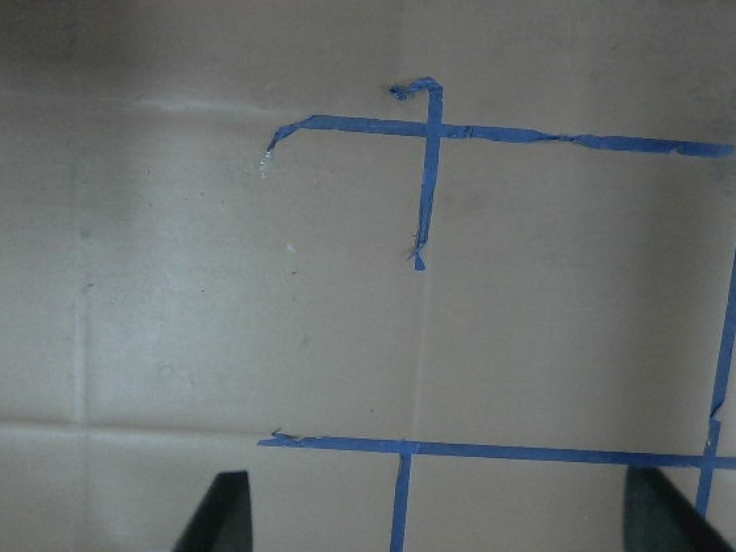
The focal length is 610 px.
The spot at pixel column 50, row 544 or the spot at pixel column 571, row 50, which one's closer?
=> the spot at pixel column 571, row 50
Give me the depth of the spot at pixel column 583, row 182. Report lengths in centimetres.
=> ~43.8 centimeters
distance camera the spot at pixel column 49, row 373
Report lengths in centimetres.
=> ~46.3 centimeters
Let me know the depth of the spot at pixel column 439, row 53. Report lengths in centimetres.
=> ~42.2 centimeters
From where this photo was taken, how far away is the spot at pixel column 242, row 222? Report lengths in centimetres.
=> ~44.3 centimeters
